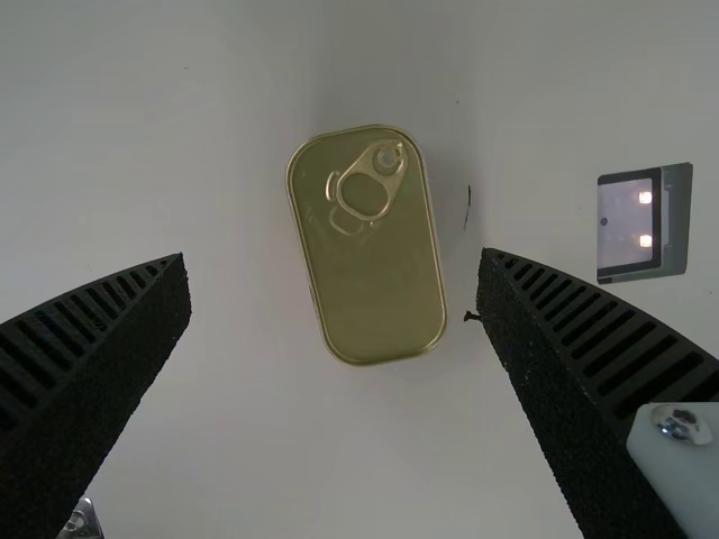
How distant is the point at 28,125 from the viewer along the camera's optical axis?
21.5cm

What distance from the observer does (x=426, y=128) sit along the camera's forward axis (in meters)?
0.22

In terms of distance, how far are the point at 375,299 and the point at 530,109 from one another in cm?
12.6

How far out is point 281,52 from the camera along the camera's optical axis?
0.691ft

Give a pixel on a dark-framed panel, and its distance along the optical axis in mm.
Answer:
[635,225], 239 mm

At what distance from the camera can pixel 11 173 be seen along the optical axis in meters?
0.22

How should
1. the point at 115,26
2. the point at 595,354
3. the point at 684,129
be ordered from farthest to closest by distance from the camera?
the point at 684,129, the point at 115,26, the point at 595,354

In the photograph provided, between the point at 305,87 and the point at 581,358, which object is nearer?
the point at 581,358

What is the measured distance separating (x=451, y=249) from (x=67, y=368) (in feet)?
0.63

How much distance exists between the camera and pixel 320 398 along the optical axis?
0.26m

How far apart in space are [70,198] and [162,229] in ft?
0.16

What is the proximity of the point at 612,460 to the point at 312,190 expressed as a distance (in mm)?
141

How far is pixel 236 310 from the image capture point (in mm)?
241

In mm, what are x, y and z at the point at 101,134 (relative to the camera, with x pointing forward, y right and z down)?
(217, -128, -67)

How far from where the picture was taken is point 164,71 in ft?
0.69

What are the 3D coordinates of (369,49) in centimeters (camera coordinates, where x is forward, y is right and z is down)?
(21.2, 0.4, -10.6)

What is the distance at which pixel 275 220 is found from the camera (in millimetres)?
230

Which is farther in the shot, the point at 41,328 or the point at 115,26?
the point at 115,26
